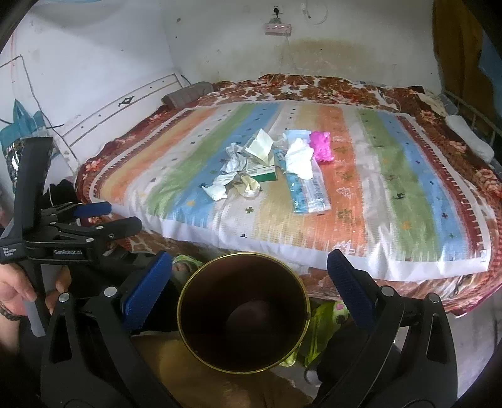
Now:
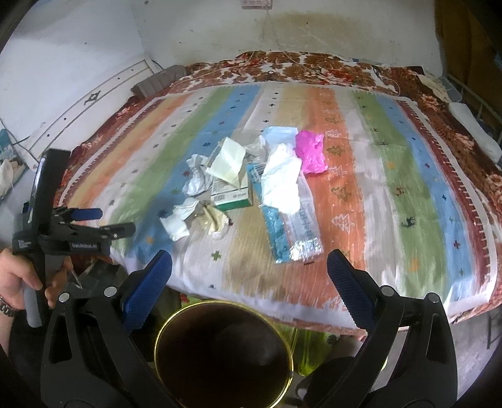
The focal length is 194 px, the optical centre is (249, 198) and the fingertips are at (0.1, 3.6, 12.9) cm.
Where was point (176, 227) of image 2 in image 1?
[217, 190]
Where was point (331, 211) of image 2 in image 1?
[336, 184]
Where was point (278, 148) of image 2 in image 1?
[296, 140]
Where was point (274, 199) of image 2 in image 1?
[294, 168]
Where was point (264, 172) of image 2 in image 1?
[287, 153]
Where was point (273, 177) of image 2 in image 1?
[293, 156]
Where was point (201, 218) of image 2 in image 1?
[237, 185]
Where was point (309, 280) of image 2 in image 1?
[321, 227]
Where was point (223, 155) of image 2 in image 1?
[258, 139]
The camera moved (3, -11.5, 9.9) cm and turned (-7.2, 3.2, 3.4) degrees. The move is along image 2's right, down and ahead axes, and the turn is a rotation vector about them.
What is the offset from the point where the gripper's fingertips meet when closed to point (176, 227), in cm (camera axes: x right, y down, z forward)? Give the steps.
In image 1: (217, 190)
Lens distortion: small
Without the rotation = (217, 190) rotated by (7.2, -3.2, -3.4) degrees = (204, 167)
Shift in y = 167 − 227 = -60 px
Pixels from centre = 167 − 198 = -31 px
Depth = (focal length × move down − pixels from centre × move ahead) / shift = (194 × (-11.5) − (-31) × 9.9) / (-60) = (-2231 − (-306.9)) / (-60) = -1924.1 / (-60) = 32.1 cm
Right of the camera ≈ -12.8 cm
Down from the camera ≈ 5.0 cm
Offset = (right, down, depth) − fingertips = (-12.8, 5.0, 32.1) − (0.1, 3.6, 12.9) = (-12.9, 1.4, 19.2) cm
Between the fingers? no
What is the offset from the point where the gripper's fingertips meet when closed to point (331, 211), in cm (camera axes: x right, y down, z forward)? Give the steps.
In image 1: (336, 184)
Lens distortion: small
Without the rotation = (336, 184) rotated by (7.2, -3.2, -3.4) degrees = (323, 155)
Shift in y = 155 − 211 = -56 px
Pixels from centre = 155 − 198 = -43 px
Depth = (focal length × move down − pixels from centre × move ahead) / shift = (194 × (-11.5) − (-43) × 9.9) / (-56) = (-2231 − (-425.7)) / (-56) = -1805.3 / (-56) = 32.2 cm
Right of the camera ≈ 14.6 cm
Down from the camera ≈ 2.3 cm
Offset = (right, down, depth) − fingertips = (14.6, 2.3, 32.2) − (0.1, 3.6, 12.9) = (14.5, -1.3, 19.3) cm
Between the fingers? no
